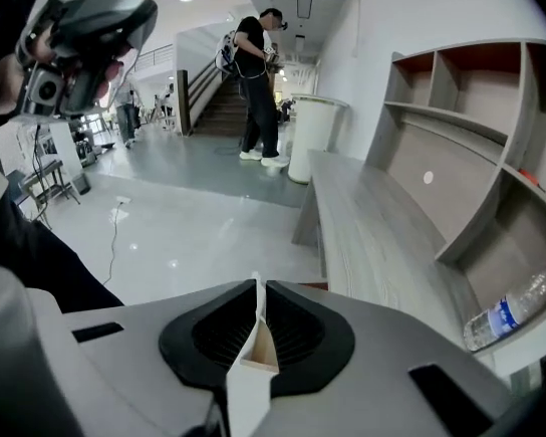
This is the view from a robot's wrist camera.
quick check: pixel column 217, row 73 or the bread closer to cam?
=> not visible
